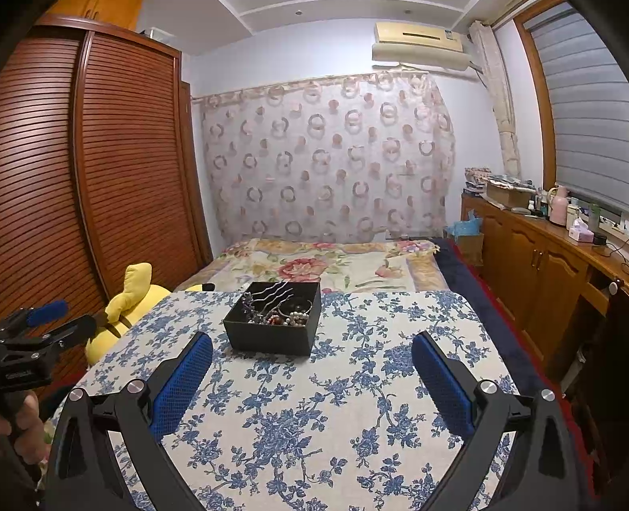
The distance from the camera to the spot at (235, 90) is 1.87 m.
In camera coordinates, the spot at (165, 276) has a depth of 1.11 m.
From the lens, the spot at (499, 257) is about 1.38 m away.
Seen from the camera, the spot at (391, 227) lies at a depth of 2.18 m.
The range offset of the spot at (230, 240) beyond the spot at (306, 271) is 1.17 m.
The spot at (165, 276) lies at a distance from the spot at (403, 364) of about 1.21 m.
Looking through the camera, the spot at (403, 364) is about 0.30 m away.
